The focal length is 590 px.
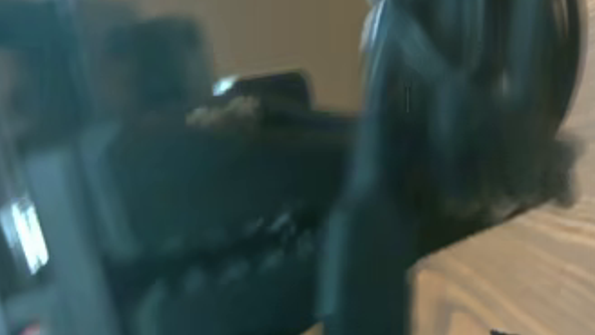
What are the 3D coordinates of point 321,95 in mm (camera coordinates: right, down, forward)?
(37, -106, 860)

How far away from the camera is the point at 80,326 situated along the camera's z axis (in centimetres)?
9.8

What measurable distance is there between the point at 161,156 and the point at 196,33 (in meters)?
0.065

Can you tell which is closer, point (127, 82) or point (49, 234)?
point (49, 234)

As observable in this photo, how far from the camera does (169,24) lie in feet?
0.463

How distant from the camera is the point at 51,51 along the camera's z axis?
11.0 cm

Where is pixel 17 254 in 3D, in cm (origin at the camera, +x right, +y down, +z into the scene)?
(-4.5, 1.4, 10.2)

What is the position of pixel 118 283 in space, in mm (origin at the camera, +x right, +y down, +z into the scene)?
(-27, 18, 97)

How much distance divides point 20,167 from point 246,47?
78.2 centimetres

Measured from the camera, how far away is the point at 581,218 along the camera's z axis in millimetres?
331

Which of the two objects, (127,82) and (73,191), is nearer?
(73,191)

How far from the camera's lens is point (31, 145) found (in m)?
0.099

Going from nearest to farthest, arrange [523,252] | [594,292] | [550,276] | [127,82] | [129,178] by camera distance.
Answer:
[129,178] → [127,82] → [594,292] → [550,276] → [523,252]

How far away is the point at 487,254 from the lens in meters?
0.465

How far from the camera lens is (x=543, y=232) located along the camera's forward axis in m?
0.375

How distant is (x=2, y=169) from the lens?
0.102 m

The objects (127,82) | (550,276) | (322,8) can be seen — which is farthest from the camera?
(322,8)

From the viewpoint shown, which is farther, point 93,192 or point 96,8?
point 96,8

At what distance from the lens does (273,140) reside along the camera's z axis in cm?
9.5

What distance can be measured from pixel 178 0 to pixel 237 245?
0.826 meters

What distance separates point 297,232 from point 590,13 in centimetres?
33.5

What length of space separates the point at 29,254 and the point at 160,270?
0.85 inches
